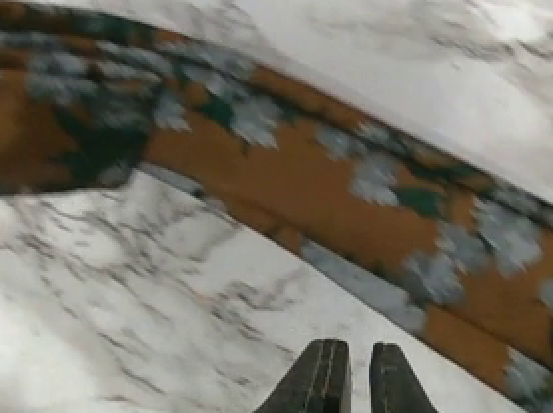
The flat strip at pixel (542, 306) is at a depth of 192 mm.
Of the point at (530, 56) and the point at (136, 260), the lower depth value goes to the point at (530, 56).
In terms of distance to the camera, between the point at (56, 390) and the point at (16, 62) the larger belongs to the point at (56, 390).
